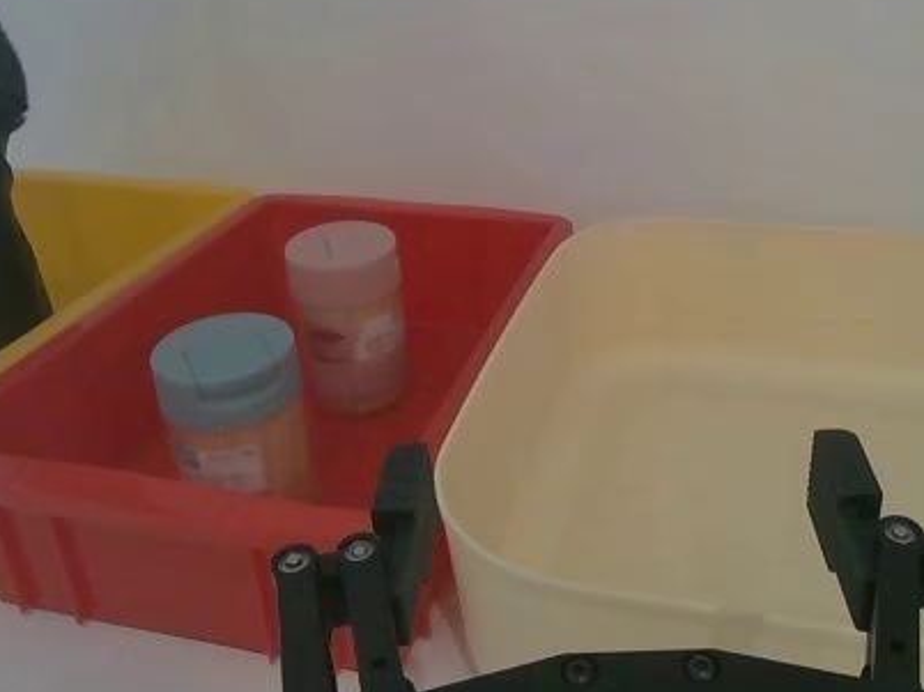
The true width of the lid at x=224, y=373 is 4.6 centimetres.
